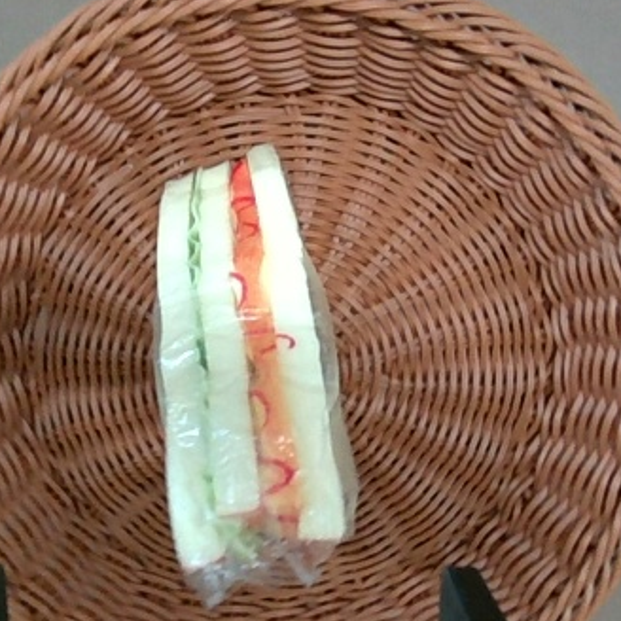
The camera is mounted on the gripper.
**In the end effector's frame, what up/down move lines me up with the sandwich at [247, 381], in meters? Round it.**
Up by 0.03 meters

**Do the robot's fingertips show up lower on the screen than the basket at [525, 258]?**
Yes

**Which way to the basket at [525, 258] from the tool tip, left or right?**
Right

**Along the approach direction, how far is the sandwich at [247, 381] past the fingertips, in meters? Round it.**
0.05 meters

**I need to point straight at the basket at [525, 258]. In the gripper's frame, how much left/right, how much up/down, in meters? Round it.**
Right by 0.11 meters, up by 0.06 meters

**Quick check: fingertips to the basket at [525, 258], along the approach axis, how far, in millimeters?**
149 millimeters

